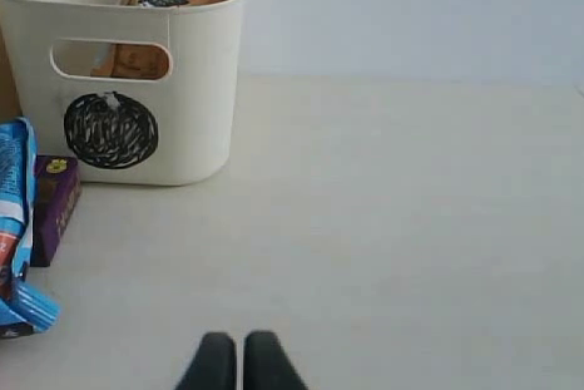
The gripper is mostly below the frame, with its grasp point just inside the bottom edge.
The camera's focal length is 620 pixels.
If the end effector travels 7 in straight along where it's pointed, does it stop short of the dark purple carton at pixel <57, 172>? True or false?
true
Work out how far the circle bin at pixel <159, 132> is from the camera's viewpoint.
17.4 in.
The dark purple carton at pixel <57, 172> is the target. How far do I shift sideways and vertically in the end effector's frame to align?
The gripper should go 5.1 in left and 2.1 in down.
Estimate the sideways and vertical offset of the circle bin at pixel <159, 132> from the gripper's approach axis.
The alignment correction needed for the circle bin at pixel <159, 132> in the gripper's own frame is 2.3 in left and 1.2 in down.
